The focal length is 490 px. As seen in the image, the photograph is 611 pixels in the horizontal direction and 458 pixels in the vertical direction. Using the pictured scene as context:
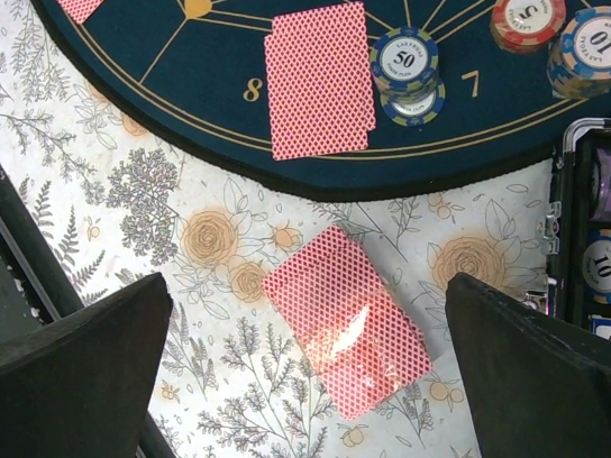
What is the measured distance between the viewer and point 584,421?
7.4cm

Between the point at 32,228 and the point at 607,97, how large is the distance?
406 millimetres

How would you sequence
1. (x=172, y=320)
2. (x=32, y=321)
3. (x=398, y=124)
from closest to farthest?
(x=398, y=124) → (x=172, y=320) → (x=32, y=321)

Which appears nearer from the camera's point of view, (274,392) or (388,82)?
(388,82)

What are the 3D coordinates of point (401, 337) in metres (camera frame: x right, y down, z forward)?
(0.057, 0.064, 0.289)

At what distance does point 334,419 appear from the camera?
0.313 metres

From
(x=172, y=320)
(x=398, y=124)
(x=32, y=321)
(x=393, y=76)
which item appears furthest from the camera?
(x=32, y=321)

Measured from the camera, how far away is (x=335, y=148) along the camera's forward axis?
314 mm

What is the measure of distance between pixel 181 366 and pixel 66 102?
0.712 feet

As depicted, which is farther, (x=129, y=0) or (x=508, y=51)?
(x=129, y=0)

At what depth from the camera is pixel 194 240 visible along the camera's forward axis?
1.117 ft

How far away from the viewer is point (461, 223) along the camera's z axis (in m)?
0.302

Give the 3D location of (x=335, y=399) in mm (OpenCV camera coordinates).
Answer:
(18, 103, 295)

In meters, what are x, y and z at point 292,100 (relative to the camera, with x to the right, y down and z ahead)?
(-0.009, -0.086, 0.323)

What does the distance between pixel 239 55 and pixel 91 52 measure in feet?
0.389

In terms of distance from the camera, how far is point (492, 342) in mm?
111

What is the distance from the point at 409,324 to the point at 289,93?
6.63 inches

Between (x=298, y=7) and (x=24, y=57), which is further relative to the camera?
(x=24, y=57)

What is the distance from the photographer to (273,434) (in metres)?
0.322

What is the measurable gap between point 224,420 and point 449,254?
0.612 feet

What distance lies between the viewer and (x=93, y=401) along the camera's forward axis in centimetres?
9.9

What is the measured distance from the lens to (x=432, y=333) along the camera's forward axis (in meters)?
0.302

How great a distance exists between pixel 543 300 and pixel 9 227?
380mm
